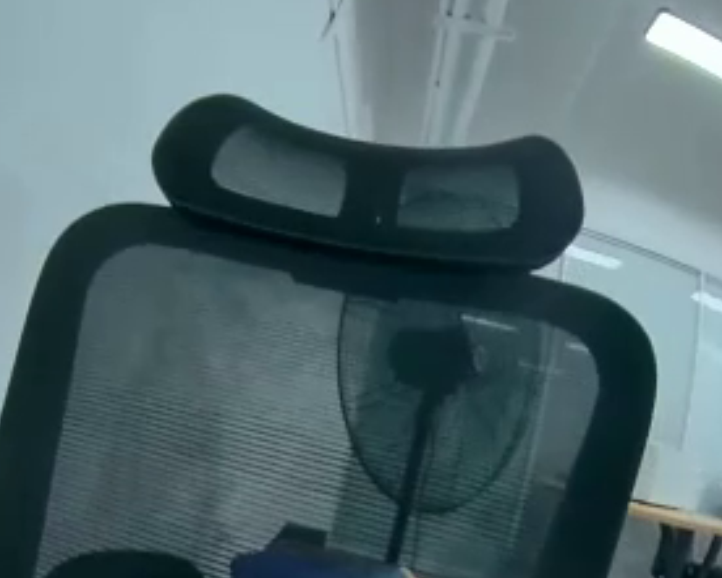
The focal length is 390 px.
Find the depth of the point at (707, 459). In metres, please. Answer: roughly 1.889 m
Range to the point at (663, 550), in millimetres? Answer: roughly 1386 mm
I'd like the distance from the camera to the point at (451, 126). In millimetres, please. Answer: roughly 2436 mm
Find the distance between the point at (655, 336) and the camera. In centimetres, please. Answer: roughly 215.3 cm
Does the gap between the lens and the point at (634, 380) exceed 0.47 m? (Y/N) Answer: N
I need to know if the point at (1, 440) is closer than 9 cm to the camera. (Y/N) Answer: N
